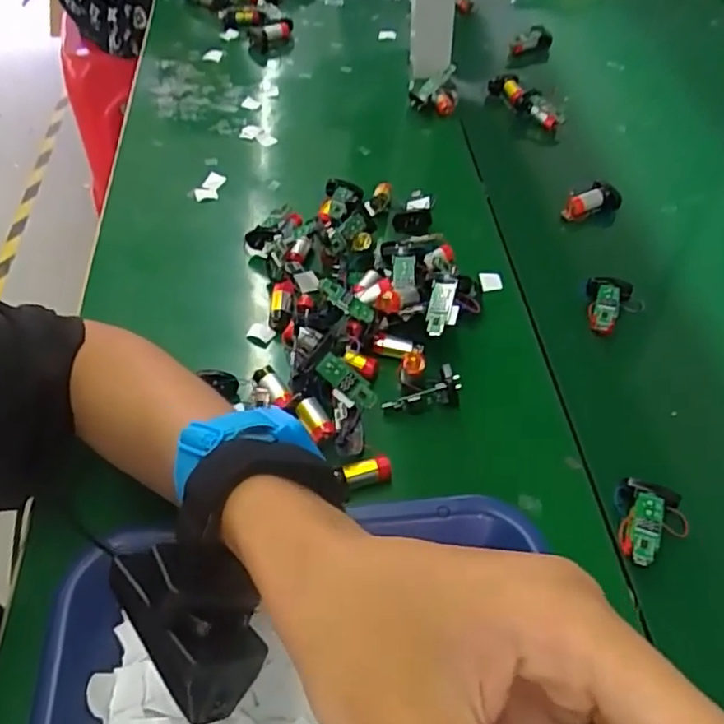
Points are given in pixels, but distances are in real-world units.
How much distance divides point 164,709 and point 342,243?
333mm

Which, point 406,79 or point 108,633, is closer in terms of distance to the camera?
point 108,633

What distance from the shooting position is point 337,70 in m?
0.728

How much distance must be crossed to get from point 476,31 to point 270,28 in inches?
10.82

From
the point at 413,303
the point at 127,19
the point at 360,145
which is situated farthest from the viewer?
the point at 127,19

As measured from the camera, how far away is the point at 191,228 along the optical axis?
55.3 centimetres

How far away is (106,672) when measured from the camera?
307 millimetres

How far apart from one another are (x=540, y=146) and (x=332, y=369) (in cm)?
43.1

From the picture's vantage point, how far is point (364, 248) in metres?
0.497

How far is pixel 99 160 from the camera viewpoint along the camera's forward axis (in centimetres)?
150.6

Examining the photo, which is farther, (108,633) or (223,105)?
(223,105)

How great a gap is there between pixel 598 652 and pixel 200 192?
1.695 feet

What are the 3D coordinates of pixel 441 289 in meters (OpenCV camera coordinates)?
(0.055, -0.050, 0.439)

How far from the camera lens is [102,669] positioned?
1.008 ft

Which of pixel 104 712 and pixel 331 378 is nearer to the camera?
pixel 104 712

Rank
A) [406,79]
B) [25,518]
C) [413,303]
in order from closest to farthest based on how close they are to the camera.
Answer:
[25,518]
[413,303]
[406,79]

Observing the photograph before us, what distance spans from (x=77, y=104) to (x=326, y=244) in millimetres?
1201

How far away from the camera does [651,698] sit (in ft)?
0.428

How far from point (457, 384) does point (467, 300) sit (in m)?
0.065

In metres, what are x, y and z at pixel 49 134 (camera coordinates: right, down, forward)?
(-1.025, -0.747, 2.083)

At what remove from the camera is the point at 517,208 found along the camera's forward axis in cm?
73.1

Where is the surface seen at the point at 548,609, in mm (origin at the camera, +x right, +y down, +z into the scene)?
(41, 54, 140)

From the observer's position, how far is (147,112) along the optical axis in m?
0.656
